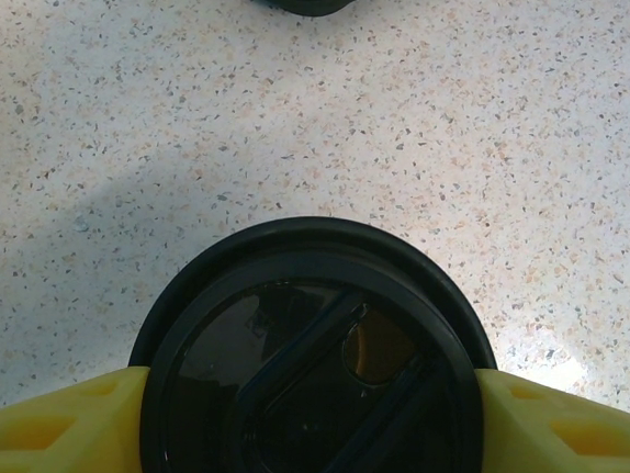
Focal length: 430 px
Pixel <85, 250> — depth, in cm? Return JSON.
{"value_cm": 21.2}
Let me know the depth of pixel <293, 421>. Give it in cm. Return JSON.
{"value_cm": 8.8}
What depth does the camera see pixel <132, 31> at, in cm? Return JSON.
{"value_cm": 22.9}
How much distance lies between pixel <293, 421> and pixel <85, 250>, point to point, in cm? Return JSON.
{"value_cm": 17.0}
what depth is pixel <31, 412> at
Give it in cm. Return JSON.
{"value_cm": 7.0}
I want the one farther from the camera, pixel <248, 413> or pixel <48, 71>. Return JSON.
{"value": "pixel <48, 71>"}
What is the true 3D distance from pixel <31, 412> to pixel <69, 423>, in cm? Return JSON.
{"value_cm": 0.8}
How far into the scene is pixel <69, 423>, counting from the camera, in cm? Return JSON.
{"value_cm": 6.8}
